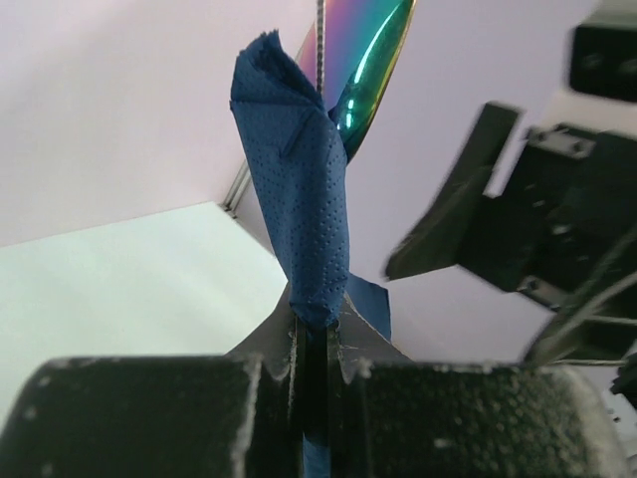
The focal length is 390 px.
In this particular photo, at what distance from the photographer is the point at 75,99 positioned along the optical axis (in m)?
0.508

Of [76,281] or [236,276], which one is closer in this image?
[76,281]

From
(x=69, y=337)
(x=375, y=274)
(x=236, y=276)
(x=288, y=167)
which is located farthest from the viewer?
(x=375, y=274)

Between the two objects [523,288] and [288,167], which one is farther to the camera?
[523,288]

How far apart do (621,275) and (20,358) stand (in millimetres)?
599

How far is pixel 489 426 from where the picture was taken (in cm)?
3.1

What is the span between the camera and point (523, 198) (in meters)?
0.228

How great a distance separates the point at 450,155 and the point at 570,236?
2.012 ft

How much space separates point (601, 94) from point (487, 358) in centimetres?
74.7

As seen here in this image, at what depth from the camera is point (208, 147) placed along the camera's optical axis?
0.813 metres

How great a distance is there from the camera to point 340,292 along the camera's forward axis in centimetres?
10.3

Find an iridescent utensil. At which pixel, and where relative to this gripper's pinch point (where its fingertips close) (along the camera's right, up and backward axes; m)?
(371, 55), offset (0.015, 0.069, 0.044)

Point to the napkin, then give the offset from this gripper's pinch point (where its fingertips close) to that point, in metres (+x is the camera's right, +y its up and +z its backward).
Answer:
(299,198), offset (-0.004, 0.028, 0.054)

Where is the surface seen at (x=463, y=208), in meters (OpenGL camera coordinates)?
(0.085, 0.020, -0.233)

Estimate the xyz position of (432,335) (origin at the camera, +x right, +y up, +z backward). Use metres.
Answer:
(0.252, -0.212, -0.884)

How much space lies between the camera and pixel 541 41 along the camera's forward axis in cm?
67.4

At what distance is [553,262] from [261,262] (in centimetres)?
71.5

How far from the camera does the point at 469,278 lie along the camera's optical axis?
2.699 feet

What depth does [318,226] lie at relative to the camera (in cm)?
9.6
